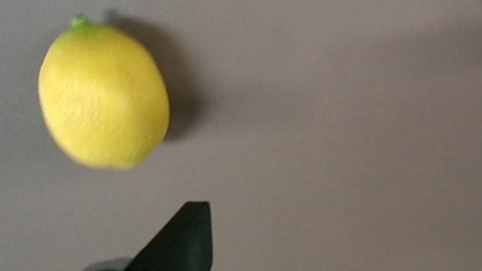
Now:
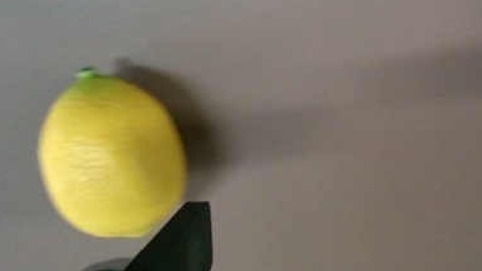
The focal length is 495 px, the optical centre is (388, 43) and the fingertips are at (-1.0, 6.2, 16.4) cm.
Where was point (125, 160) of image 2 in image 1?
[117, 96]
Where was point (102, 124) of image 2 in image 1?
[94, 64]
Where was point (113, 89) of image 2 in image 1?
[104, 36]
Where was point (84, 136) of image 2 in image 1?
[78, 74]
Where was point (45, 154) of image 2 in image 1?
[43, 90]
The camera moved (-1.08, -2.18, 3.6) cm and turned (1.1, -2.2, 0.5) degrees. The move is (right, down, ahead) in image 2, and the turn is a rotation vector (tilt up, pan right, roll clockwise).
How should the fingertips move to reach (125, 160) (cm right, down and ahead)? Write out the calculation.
Same point in image 1: (117, 96)
Lens distortion: small
Without the rotation = (117, 96) rotated by (-1.1, 2.2, -0.5) degrees = (141, 107)
Shift in y = 107 - 160 = -53 px
Pixels from centre = 107 - 43 = 64 px
Depth = (focal length × move down - pixels from centre × move ahead) / shift = (495 × (-2.18) - 64 × 3.6) / (-53) = (-1079.1 - 230.4) / (-53) = -1309.5 / (-53) = 24.7 cm
Right of the camera = (x - centre x) × depth / focal length = (125 - 388) × 24.7 / 495 = -13.1 cm
Down from the camera = (y - centre y) × depth / focal length = (160 - 43) × 24.7 / 495 = 5.8 cm
Offset = (right, down, depth) - fingertips = (-13.1, 5.8, 24.7) - (-1.0, 6.2, 16.4) = (-12.1, -0.4, 8.3) cm
Between the fingers? no
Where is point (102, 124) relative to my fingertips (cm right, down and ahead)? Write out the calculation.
Same point in image 1: (94, 64)
Lens distortion: small
Without the rotation = (94, 64) rotated by (-1.1, 2.2, -0.5) degrees = (119, 75)
Shift in y = 75 - 124 = -49 px
Pixels from centre = 75 - 43 = 32 px
Depth = (focal length × move down - pixels from centre × move ahead) / shift = (495 × (-2.18) - 32 × 3.6) / (-49) = (-1079.1 - 115.2) / (-49) = -1194.3 / (-49) = 24.4 cm
Right of the camera = (x - centre x) × depth / focal length = (102 - 388) × 24.4 / 495 = -14.1 cm
Down from the camera = (y - centre y) × depth / focal length = (124 - 43) × 24.4 / 495 = 4.0 cm
Offset = (right, down, depth) - fingertips = (-14.1, 4.0, 24.4) - (-1.0, 6.2, 16.4) = (-13.1, -2.2, 8.0) cm
Between the fingers? no
